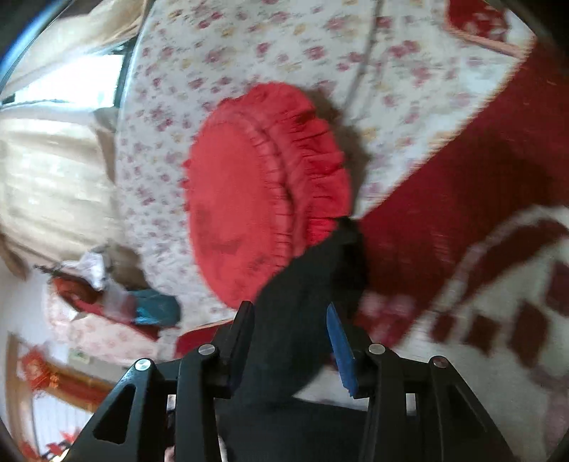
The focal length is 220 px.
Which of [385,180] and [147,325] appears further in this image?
[147,325]

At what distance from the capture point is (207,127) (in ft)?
0.949

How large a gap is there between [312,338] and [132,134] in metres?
0.597

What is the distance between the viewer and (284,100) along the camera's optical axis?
0.738ft

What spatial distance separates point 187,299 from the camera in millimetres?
832

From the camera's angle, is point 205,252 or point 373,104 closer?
point 373,104

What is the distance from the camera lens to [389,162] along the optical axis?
0.725 ft

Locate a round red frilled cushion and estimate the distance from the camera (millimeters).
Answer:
(256, 198), 261 millimeters

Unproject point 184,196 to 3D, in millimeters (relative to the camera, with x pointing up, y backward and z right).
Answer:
(142, -513, -265)

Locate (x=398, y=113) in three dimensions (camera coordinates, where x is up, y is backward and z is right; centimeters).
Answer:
(19.0, -23.0, 15.5)

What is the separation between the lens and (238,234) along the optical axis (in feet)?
0.953

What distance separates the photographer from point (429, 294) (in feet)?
0.384

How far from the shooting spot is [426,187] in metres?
0.137

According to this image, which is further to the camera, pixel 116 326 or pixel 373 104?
pixel 116 326

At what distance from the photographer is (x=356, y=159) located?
294mm

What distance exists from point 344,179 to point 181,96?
0.370 meters

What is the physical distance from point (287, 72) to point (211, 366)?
37.1cm

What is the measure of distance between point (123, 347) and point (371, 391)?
1.818m
